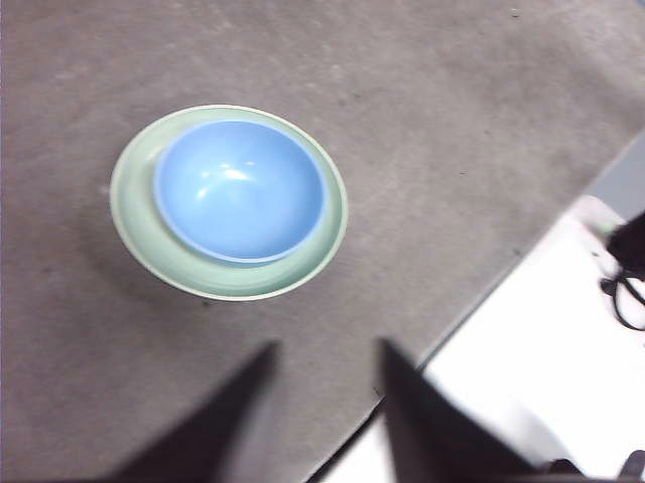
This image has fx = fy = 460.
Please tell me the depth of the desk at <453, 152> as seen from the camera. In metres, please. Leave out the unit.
0.522
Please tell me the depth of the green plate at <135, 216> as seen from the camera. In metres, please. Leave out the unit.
0.381
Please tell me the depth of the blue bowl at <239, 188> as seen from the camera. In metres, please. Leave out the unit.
0.425
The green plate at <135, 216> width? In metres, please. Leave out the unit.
0.202
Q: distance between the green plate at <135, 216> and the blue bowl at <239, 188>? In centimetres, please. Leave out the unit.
9.3
